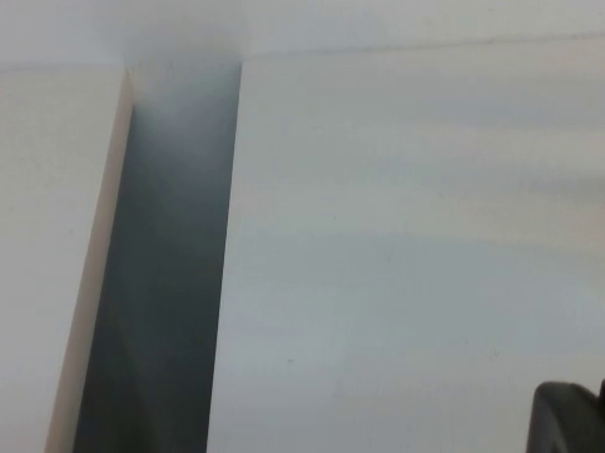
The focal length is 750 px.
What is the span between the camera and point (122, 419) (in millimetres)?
764

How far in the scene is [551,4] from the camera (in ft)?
1.911

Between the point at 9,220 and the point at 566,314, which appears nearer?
the point at 566,314

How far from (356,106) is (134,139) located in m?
0.214

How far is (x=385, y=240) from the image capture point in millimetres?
421

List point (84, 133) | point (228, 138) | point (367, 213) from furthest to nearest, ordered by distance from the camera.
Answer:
point (228, 138)
point (84, 133)
point (367, 213)

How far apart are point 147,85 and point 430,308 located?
13.82 inches

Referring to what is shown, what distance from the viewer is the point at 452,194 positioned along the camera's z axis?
17.78 inches

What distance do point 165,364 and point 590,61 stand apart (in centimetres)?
51.0

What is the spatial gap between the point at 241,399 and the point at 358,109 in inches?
10.74

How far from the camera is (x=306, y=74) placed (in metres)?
0.591

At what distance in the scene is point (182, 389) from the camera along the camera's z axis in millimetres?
814

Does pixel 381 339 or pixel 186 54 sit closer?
pixel 381 339

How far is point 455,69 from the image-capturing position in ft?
1.901

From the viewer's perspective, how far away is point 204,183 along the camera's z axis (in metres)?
0.680

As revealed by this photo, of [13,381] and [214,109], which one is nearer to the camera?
[13,381]

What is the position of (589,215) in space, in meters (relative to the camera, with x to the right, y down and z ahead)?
(0.159, -0.006, 0.426)

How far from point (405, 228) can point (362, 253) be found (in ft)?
0.107

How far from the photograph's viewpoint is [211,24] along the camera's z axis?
59.3cm

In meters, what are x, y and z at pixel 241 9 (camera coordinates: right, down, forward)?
(-0.047, -0.167, 0.586)

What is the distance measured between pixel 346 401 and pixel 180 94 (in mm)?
372

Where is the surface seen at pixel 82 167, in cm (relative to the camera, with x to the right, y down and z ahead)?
(-14.9, -4.0, 51.2)

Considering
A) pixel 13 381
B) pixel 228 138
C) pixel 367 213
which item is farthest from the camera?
pixel 228 138
